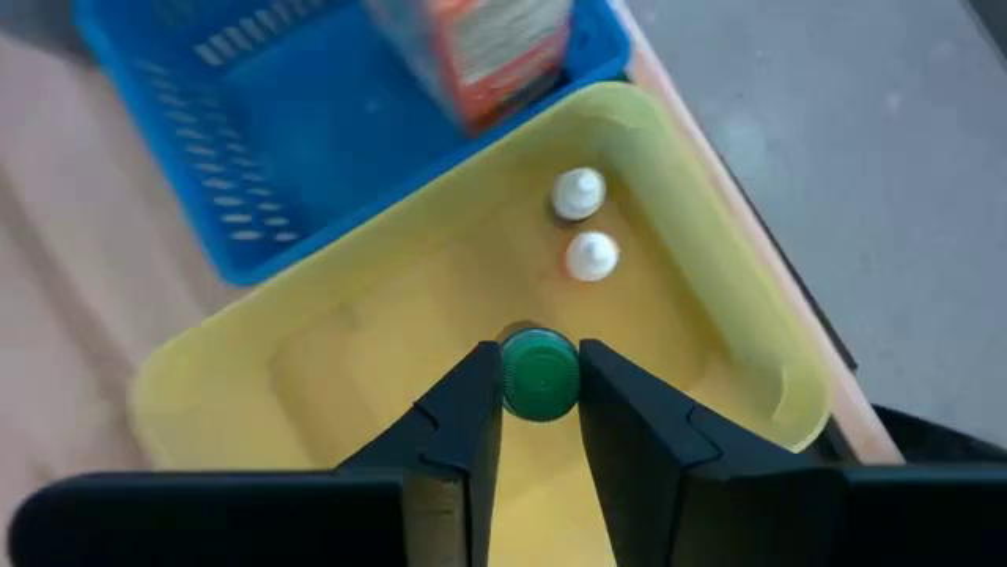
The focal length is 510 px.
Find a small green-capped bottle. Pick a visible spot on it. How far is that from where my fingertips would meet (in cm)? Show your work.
Where the fingertips would meet: at (548, 367), depth ≈ 10.9 cm
Small green-capped bottle: at (540, 375), depth ≈ 9.7 cm
Forward = object depth − fingertip depth = 9.7 − 10.9 = -1.2 cm
Right of the fingertips ≈ -0.3 cm
Down from the fingertips ≈ -0.1 cm
Straight-line distance = √(forward² + right² + down²) = √((-1.2)² + (-0.3)² + (-0.1)²) = 1.2 cm
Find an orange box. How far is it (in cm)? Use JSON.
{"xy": [480, 48], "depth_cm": 12.6}
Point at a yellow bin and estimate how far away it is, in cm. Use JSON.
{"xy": [716, 315], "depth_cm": 19.7}
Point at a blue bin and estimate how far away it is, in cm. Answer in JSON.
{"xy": [203, 111], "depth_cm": 19.8}
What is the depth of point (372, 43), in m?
0.222
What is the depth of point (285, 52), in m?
0.222
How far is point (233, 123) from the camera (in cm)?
21.5
